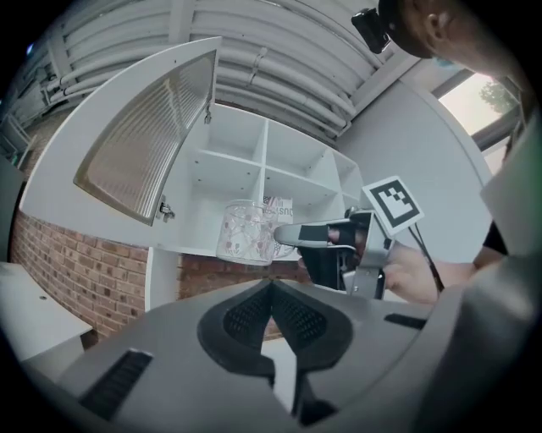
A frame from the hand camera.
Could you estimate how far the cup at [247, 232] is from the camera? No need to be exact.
17 centimeters.

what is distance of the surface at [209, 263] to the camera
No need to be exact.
56 centimeters.

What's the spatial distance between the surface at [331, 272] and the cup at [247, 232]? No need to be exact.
14 centimeters.

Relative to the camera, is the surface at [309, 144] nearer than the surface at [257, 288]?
No.

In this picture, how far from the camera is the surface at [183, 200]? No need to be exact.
44 centimeters.

